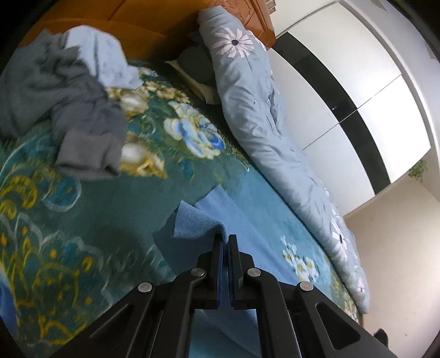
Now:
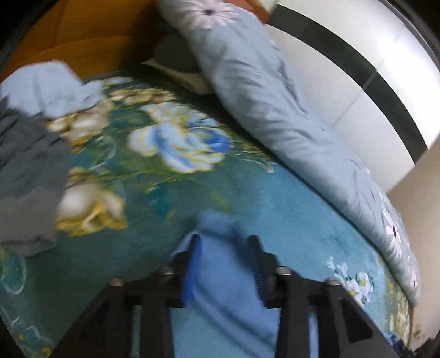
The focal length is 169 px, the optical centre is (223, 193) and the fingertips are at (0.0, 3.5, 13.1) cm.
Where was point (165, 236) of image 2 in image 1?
[191, 189]
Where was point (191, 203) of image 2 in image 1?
[203, 174]
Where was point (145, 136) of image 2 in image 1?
[173, 125]
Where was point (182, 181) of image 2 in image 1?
[197, 160]
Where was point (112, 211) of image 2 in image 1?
[157, 166]
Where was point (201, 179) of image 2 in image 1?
[207, 163]
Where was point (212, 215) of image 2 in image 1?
[214, 184]
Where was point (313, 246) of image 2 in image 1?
[272, 223]
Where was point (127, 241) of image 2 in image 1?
[168, 186]
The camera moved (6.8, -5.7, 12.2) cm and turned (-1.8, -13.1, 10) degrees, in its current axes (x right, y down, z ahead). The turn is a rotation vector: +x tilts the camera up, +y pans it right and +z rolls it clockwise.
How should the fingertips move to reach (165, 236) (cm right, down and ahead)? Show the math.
Same point in image 1: (191, 189)
Lens distortion: small
With the camera's turn undone = (191, 189) rotated by (1.8, 13.1, -10) degrees = (229, 186)
Disparity in x = 229 − 165 = 64 px
Pixels from centre = 229 − 223 = 6 px
Depth = (focal length × move right − pixels from centre × move ahead) / disparity = (169 × 6.8 − 6 × 12.2) / 64 = (1149.2 − 73.2) / 64 = 1076 / 64 = 16.8 cm
Right of the camera ≈ -6.1 cm
Down from the camera ≈ 4.6 cm
Offset = (right, down, depth) − fingertips = (-6.1, 4.6, 16.8) − (0.0, 3.5, 13.1) = (-6.1, 1.1, 3.7) cm
Would closing now pinch that exact spot? no
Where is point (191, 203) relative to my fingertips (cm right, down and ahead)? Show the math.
Same point in image 1: (203, 174)
Lens distortion: small
With the camera's turn undone = (203, 174) rotated by (1.8, 13.1, -10) degrees = (238, 169)
Disparity in x = 238 − 191 = 47 px
Pixels from centre = 238 − 223 = 15 px
Depth = (focal length × move right − pixels from centre × move ahead) / disparity = (169 × 6.8 − 15 × 12.2) / 47 = (1149.2 − 183) / 47 = 966.2 / 47 = 20.6 cm
Right of the camera = (x − centre x) × depth / focal length = (191 − 223) × 20.6 / 169 = -3.9 cm
Down from the camera = (y − centre y) × depth / focal length = (203 − 193) × 20.6 / 169 = 1.2 cm
Offset = (right, down, depth) − fingertips = (-3.9, 1.2, 20.6) − (0.0, 3.5, 13.1) = (-3.9, -2.3, 7.5) cm
Would closing now pinch that exact spot? no
